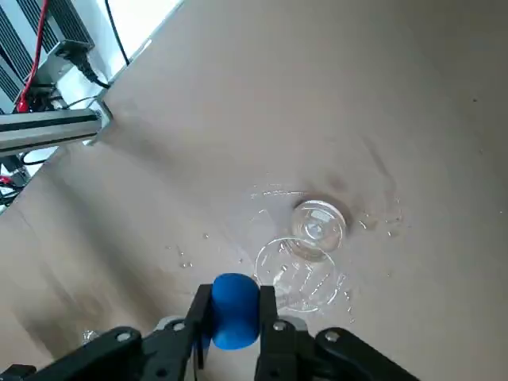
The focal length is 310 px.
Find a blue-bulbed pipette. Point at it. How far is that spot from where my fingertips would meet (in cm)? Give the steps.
Where the fingertips would meet: pixel (238, 299), depth ≈ 15.6 cm
Blue-bulbed pipette: pixel (236, 321), depth ≈ 13.0 cm
Forward = object depth - fingertip depth = 13.0 - 15.6 = -2.6 cm
Right of the fingertips ≈ 0.1 cm
Down from the fingertips ≈ 0.0 cm
Distance = √(forward² + right² + down²) = √((-2.6)² + 0.1² + 0.0²) = 2.6 cm
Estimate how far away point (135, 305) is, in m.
0.625
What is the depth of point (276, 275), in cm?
48.0
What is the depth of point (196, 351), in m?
0.113
